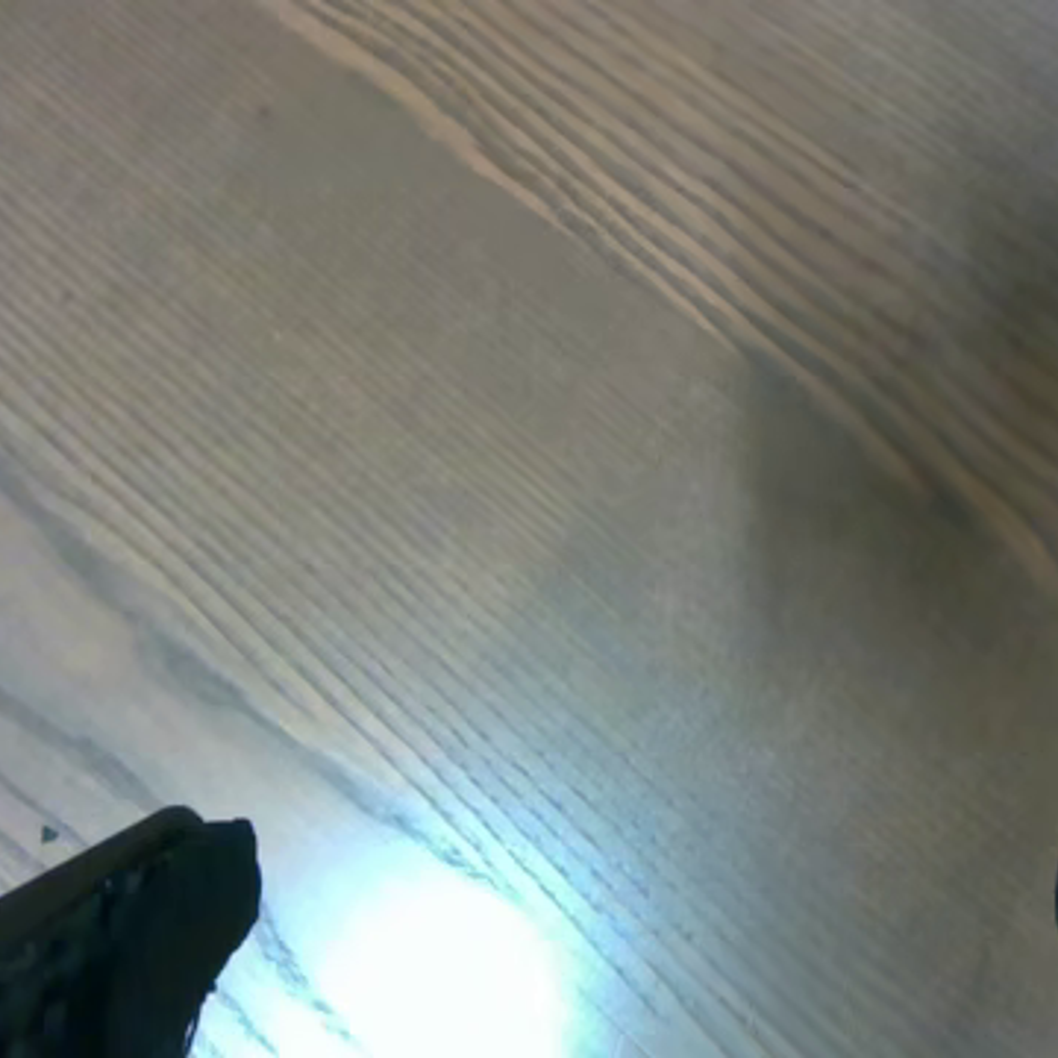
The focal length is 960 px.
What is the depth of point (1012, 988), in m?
0.288
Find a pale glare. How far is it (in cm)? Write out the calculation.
Pixel: (442, 974)
Edge pixels: (324, 963), (559, 963)
Size in pixels = 559 - 324 = 235 px
Real size ≈ 7.4 cm
Depth = focal length × real size / size in pixels = 960 × 7.4 / 235 = 30.2 cm
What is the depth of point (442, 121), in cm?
34.3
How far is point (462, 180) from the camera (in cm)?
33.8
